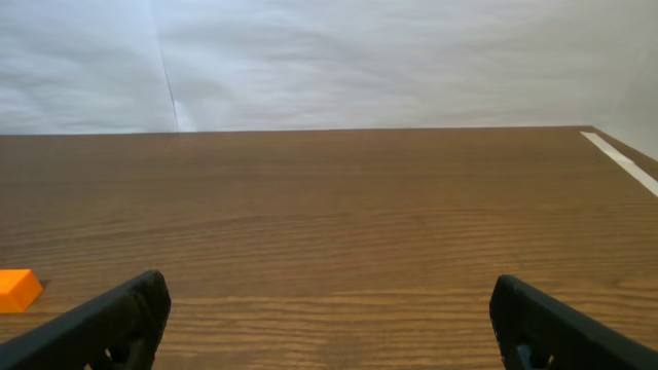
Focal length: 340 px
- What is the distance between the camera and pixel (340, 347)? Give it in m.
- About 0.269m.
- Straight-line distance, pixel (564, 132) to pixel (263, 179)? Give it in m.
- About 0.563m.
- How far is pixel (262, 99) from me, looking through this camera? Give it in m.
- About 0.595m.
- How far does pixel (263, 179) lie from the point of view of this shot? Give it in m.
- About 0.483m.
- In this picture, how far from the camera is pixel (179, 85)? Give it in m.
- About 0.576m.
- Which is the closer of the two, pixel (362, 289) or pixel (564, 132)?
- Pixel (362, 289).
